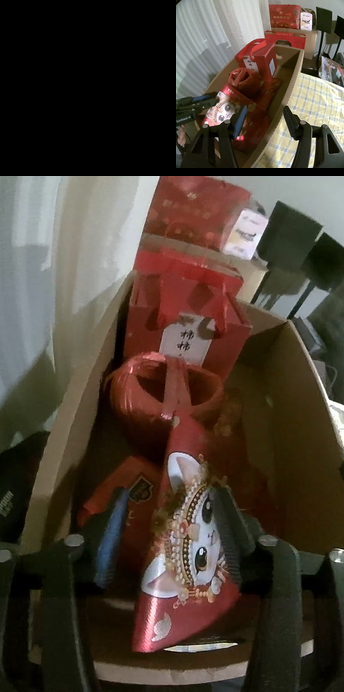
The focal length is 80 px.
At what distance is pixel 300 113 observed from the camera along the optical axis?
22.3cm

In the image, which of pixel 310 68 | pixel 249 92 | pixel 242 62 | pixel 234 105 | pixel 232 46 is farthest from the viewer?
pixel 310 68

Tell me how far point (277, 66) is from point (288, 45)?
288 millimetres

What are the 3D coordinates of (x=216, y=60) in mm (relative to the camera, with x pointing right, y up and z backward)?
(-251, 134, -393)

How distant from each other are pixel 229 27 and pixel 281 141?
483 mm

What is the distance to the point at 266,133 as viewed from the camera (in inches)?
4.62

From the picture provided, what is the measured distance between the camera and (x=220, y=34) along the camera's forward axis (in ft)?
0.929

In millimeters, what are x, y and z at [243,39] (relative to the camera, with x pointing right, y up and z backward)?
(-77, 209, -323)

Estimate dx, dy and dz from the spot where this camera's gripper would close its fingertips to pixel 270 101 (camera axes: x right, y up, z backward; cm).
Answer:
(2.3, -1.9, -12.8)

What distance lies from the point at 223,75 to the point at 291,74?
0.894 feet

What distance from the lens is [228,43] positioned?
342 millimetres

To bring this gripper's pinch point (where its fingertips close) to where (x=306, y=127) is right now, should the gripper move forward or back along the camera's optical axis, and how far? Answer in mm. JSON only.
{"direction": "back", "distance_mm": 69}

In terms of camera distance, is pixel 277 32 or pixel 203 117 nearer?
pixel 203 117

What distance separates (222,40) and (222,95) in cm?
27.1

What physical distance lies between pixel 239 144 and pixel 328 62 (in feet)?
2.682

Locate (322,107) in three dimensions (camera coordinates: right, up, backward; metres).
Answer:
(0.218, -0.084, -0.210)

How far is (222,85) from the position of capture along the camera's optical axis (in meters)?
0.275

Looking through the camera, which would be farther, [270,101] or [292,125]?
[270,101]

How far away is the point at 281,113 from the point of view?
132 millimetres

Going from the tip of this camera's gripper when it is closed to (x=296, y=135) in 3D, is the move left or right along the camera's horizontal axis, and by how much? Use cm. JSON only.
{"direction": "right", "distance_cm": 2.5}

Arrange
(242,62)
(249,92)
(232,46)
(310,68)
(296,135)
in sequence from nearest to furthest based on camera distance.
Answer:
(296,135)
(249,92)
(242,62)
(232,46)
(310,68)

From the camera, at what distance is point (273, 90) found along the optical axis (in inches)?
10.92

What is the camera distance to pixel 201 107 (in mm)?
130

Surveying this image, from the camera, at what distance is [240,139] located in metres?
0.183

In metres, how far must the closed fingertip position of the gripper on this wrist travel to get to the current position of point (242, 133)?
0.132

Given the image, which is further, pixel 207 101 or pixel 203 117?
pixel 203 117

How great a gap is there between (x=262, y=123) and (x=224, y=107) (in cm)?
11.5
